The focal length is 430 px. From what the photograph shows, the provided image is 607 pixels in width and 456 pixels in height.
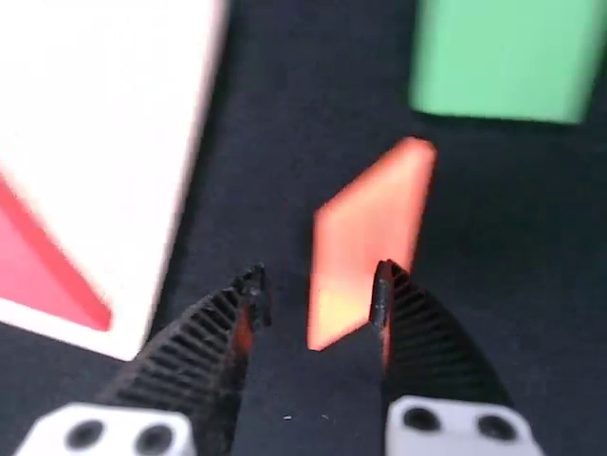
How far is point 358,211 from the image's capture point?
0.411 ft

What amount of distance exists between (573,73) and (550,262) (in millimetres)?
60

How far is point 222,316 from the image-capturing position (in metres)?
0.10

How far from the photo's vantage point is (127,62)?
0.364ft

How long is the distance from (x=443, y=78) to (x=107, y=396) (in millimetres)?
99

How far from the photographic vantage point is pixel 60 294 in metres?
0.14

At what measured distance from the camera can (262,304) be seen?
0.394 feet

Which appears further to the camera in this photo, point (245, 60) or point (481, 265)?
point (481, 265)

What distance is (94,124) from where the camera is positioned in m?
0.12

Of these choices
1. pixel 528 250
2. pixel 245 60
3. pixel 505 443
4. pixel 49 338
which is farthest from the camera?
pixel 49 338

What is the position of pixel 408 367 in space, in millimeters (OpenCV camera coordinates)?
(22, 30, 88)

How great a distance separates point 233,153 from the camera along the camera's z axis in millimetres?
122

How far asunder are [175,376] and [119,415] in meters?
0.01

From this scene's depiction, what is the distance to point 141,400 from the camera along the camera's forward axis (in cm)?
8.2

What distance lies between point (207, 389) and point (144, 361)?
1.6 cm

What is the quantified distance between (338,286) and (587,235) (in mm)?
76

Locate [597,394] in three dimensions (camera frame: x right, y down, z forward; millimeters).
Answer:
(113, 65, 161)

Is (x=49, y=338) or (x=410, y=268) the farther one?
(x=49, y=338)

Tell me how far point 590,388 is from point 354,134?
0.13 meters

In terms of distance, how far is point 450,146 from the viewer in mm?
119

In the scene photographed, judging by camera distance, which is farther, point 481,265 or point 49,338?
point 49,338

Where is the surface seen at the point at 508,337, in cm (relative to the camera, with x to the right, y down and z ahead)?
(7.3, 4.0, 15.0)

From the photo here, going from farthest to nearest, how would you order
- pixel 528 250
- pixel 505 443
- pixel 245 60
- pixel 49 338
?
pixel 49 338 > pixel 528 250 > pixel 245 60 > pixel 505 443
